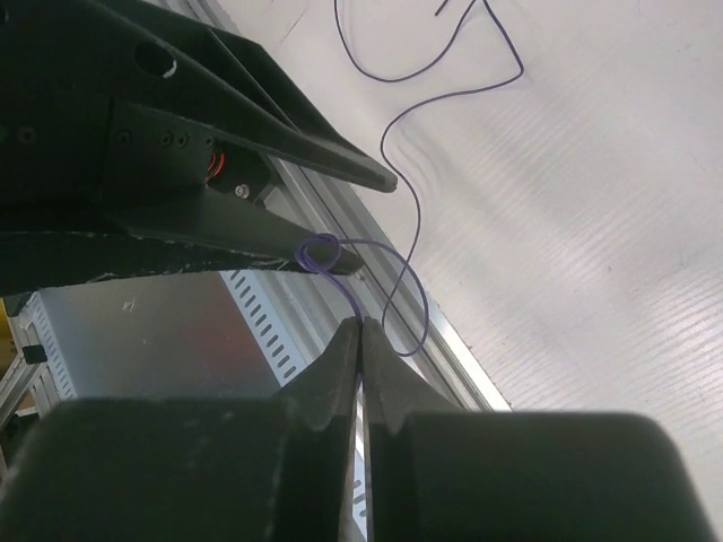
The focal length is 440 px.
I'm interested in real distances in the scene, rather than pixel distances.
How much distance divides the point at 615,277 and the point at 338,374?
0.230 metres

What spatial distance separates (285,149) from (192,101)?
2.7 centimetres

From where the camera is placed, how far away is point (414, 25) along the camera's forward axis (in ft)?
1.071

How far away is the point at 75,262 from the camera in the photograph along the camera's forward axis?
12.3 centimetres

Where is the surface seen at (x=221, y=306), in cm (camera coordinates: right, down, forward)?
(-14.0, 3.0, 43.8)

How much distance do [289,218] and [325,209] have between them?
0.040m

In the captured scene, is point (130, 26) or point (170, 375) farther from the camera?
point (170, 375)

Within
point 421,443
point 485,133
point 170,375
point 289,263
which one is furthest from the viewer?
point 170,375

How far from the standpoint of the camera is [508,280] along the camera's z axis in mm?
293

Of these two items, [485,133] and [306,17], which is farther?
[306,17]

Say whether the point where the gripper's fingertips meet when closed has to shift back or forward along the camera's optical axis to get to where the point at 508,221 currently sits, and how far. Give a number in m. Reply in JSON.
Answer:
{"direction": "forward", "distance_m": 0.143}

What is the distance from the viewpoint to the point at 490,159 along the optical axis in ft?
0.977

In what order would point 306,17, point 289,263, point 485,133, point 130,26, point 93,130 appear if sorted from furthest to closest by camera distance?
point 306,17 → point 485,133 → point 289,263 → point 93,130 → point 130,26

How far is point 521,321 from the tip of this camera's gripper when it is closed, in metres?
0.175

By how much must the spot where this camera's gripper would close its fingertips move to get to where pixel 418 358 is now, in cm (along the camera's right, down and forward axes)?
(4.3, 4.3, 18.0)

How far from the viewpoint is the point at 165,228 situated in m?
0.133

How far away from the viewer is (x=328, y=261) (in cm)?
15.6

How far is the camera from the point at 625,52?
0.256 metres

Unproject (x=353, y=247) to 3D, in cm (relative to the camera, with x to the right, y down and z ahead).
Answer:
(-0.8, -2.3, 35.8)

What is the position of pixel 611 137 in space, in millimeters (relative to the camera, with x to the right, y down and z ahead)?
(148, -83, 261)

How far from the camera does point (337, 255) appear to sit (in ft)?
0.523

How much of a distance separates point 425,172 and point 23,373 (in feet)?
2.163

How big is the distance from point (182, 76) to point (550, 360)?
0.259 m

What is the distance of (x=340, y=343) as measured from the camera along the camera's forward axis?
0.367ft

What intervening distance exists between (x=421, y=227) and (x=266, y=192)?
0.158m

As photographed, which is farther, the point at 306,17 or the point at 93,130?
the point at 306,17

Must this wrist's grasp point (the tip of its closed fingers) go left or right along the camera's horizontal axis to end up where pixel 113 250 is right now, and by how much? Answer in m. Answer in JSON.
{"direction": "left", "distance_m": 0.071}
